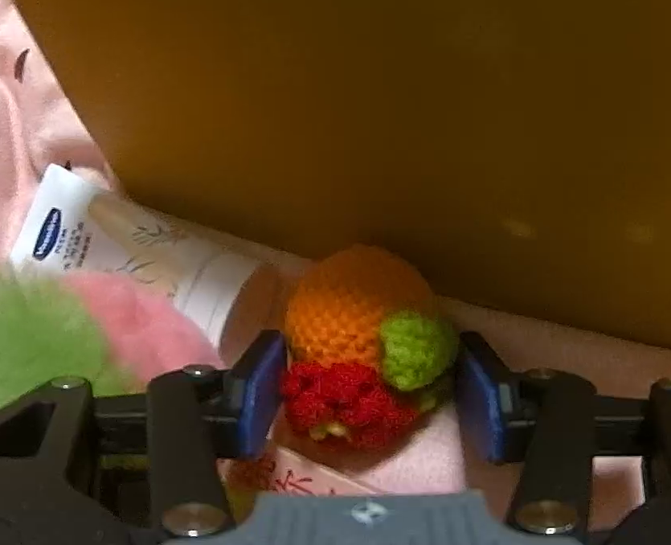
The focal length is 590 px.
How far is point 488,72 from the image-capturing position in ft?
0.335

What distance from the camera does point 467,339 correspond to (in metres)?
0.134

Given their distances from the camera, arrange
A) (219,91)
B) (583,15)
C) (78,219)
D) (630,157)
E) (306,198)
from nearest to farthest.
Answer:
(583,15) < (630,157) < (219,91) < (306,198) < (78,219)

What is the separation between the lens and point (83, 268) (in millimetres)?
201

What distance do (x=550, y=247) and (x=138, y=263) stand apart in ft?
0.420

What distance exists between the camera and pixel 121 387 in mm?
123

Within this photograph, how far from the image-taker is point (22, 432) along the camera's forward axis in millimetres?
81

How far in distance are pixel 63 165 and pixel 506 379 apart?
19.8cm

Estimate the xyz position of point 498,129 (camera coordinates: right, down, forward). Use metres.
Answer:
(0.032, -0.028, 0.113)

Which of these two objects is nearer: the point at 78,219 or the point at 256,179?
the point at 256,179

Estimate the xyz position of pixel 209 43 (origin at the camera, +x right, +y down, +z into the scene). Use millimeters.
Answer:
(-29, -51, 127)

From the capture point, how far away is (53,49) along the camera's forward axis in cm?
15.6

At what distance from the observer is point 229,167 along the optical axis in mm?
168

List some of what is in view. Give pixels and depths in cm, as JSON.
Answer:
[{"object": "crocheted orange toy", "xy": [363, 345], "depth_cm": 12.9}]

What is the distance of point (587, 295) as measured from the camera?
0.483ft

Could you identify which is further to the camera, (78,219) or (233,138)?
(78,219)

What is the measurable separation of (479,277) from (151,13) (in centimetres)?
10.8

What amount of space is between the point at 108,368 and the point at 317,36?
8.3 centimetres
